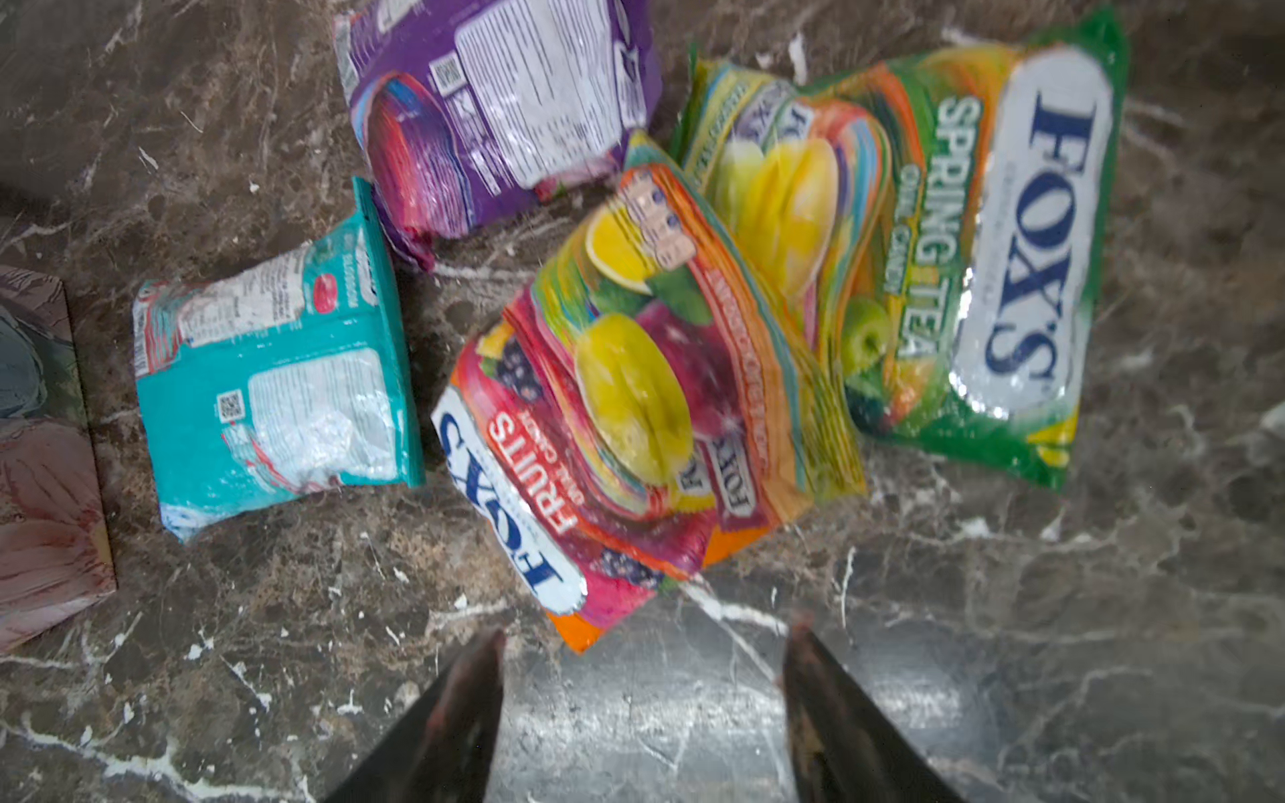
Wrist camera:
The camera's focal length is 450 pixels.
From the image, the width of the fruit-print packet at pixel (640, 419) is estimated at 13.2 cm.
From the lens, the teal packet at pixel (270, 355) is about 20.4 cm away.
Between the purple packet at pixel (497, 96) and the fruit-print packet at pixel (640, 419), the nearer to the camera turns out to be the fruit-print packet.
